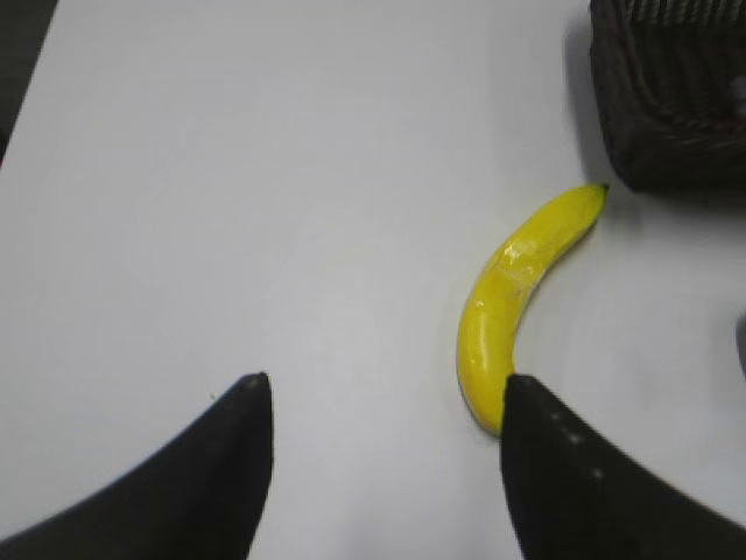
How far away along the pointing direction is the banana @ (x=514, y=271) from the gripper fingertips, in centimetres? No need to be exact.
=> 25
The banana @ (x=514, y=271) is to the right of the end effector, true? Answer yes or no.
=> Yes
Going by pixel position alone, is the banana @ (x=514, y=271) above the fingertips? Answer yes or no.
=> Yes
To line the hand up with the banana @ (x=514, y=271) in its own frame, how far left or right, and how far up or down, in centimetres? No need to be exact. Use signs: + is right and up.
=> (9, -6)
